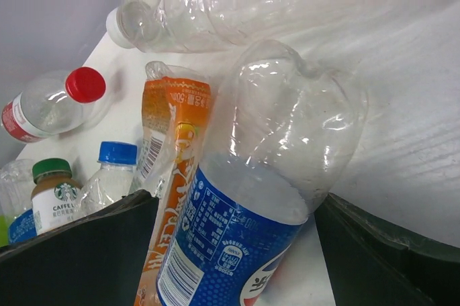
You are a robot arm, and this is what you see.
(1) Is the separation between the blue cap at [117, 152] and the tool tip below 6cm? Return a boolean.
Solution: false
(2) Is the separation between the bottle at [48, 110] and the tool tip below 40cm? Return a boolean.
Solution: true
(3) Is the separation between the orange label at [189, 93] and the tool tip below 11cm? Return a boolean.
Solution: true
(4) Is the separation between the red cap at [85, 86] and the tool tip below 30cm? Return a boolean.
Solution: true
